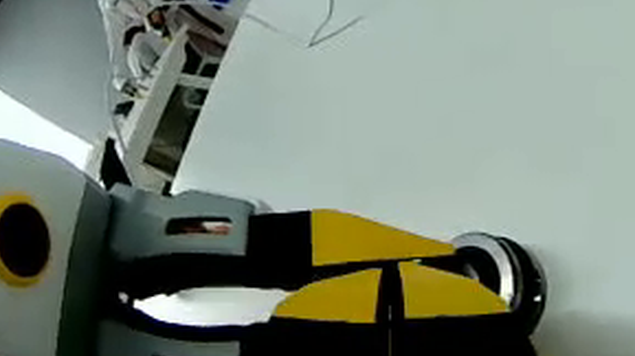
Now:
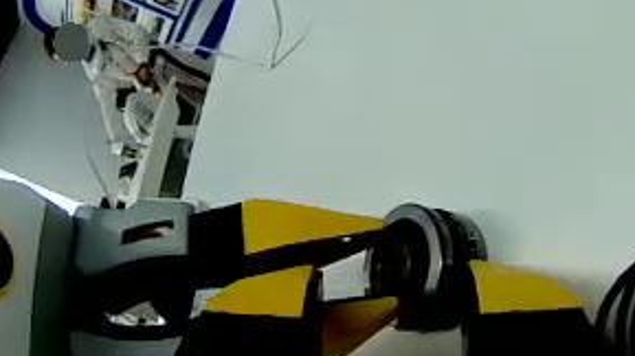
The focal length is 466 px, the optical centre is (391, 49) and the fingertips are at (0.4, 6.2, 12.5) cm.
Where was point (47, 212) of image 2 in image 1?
[86, 190]
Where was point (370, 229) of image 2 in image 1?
[441, 254]
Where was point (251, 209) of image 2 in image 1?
[321, 220]
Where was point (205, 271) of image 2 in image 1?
[259, 271]
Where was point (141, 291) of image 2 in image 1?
[179, 280]
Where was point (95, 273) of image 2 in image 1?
[132, 260]
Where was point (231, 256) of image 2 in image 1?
[294, 263]
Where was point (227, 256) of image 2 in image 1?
[289, 262]
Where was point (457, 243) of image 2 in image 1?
[527, 278]
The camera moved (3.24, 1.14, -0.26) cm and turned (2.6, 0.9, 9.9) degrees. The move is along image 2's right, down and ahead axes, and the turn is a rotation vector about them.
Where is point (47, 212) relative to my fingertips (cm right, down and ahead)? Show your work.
In image 1: (86, 190)
Lens distortion: too large to triangulate
Depth ≈ 13.2 cm
Right of the camera ≈ -13.0 cm
Down from the camera ≈ 6.1 cm
Offset = (right, down, depth) - fingertips = (-13.0, 6.1, 13.2) - (0.4, 6.2, 12.5) = (-13.4, -0.1, 0.7) cm
Between the fingers? no
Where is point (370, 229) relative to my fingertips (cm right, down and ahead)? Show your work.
In image 1: (441, 254)
Lens distortion: too large to triangulate
Depth ≈ 14.1 cm
Right of the camera ≈ -0.7 cm
Down from the camera ≈ 5.7 cm
Offset = (right, down, depth) - fingertips = (-0.7, 5.7, 14.1) - (0.4, 6.2, 12.5) = (-1.1, -0.5, 1.6) cm
Between the fingers? no
